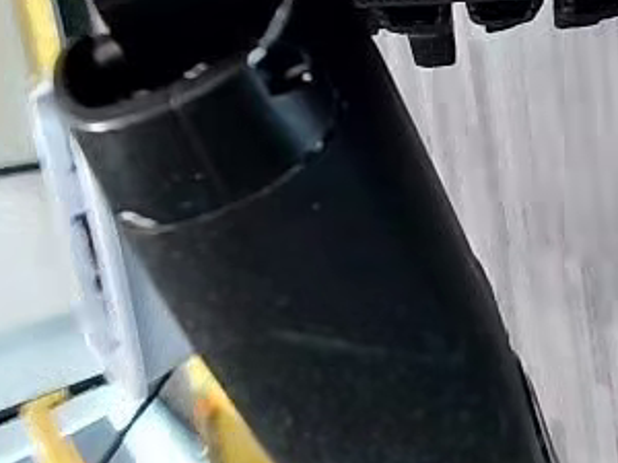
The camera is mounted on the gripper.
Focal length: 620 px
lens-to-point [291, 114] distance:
6.7 centimetres
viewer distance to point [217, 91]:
6.5 centimetres
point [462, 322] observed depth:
8.1 centimetres
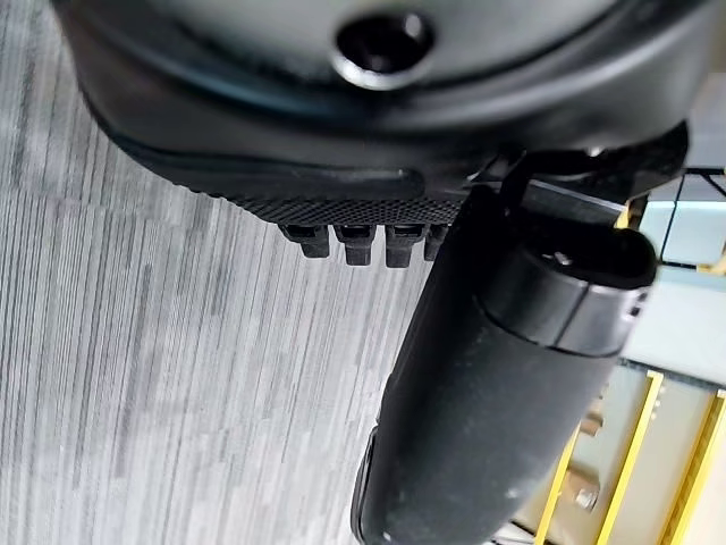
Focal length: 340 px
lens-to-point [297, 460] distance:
117.8 centimetres
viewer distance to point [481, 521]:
8.2 centimetres
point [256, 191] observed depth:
6.8 centimetres
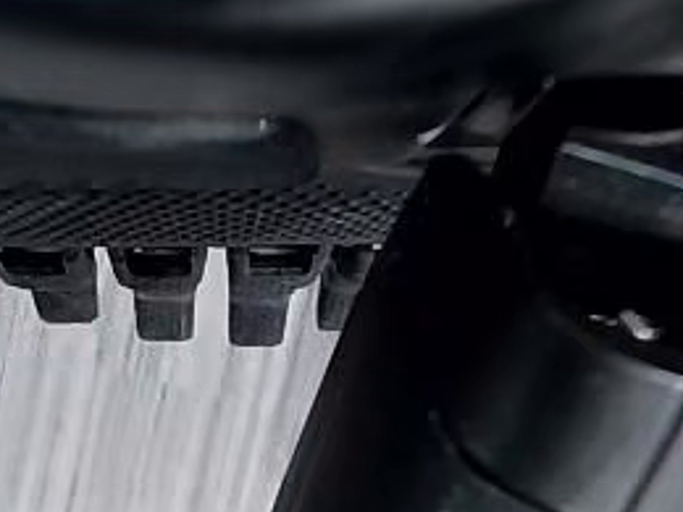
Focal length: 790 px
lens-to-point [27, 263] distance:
13.8 centimetres
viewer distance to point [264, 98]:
6.1 centimetres
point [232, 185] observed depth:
7.4 centimetres
